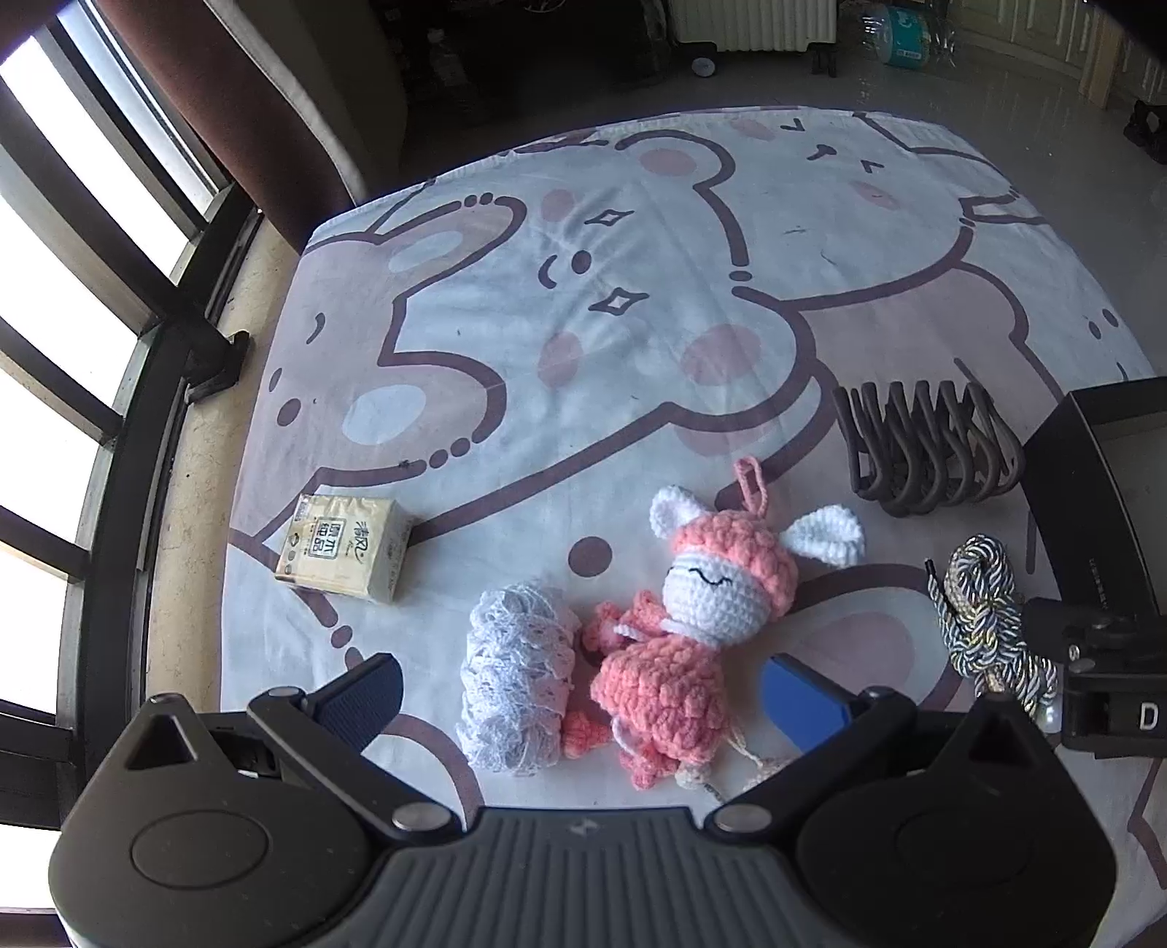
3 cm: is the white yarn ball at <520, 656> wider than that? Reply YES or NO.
YES
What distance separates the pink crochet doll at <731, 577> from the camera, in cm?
19.9 cm
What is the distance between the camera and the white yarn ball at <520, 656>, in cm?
21.3 cm
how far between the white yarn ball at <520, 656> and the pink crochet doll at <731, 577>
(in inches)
3.5 in
